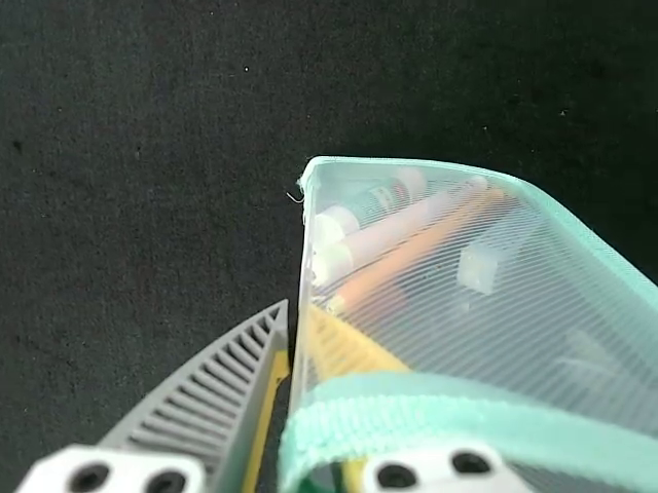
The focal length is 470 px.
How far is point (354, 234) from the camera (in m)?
0.203
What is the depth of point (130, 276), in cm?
25.5
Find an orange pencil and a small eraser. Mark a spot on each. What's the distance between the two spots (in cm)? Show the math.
Orange pencil: at (411, 258), depth ≈ 20.5 cm
Small eraser: at (478, 265), depth ≈ 20.8 cm
Difference across the image ≈ 3.0 cm
Depth difference = 20.8 − 20.5 = 0.3 cm
Distance = √(difference across the image² + depth difference²) = √(3.0² + 0.3²) = 3.0 cm
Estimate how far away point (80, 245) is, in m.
0.252
